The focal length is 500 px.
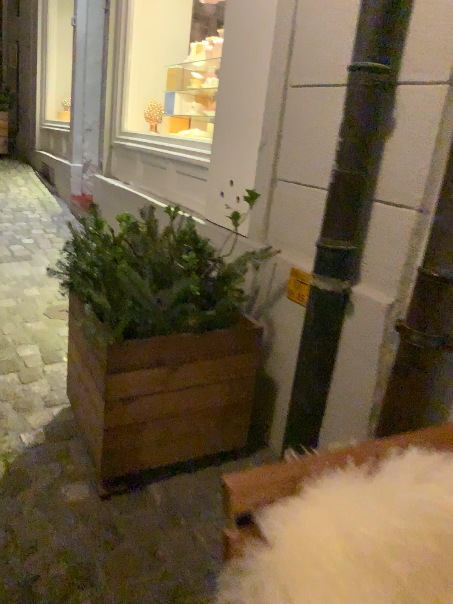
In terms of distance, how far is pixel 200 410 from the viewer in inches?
65.3

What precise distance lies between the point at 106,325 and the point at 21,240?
2.52 m

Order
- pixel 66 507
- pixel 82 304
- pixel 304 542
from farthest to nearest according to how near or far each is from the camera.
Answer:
pixel 66 507 → pixel 82 304 → pixel 304 542

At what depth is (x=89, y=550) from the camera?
142 centimetres

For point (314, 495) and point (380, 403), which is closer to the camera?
point (314, 495)

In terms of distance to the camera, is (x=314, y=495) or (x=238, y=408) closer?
(x=314, y=495)

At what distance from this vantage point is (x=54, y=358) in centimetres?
223

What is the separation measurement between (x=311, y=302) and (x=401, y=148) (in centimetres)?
49

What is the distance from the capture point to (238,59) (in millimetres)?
2043

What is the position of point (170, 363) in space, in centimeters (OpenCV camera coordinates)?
(-17, 21, 153)

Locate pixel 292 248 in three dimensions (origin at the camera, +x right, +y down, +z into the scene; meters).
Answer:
(0.24, -0.17, 1.77)

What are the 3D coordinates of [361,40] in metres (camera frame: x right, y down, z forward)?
(0.35, -0.66, 1.31)

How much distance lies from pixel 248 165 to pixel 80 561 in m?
1.49

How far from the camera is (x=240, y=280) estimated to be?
181cm

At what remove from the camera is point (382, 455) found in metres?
0.66

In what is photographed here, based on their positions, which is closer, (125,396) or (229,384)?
(125,396)

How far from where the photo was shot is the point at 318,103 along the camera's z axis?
1636 millimetres

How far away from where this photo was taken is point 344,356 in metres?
1.53

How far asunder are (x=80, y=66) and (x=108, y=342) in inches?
145

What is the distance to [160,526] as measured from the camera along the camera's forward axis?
1.52 metres

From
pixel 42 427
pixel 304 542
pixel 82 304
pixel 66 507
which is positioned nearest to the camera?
pixel 304 542

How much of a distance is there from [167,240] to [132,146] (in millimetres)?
1758

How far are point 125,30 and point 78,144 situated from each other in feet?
4.43
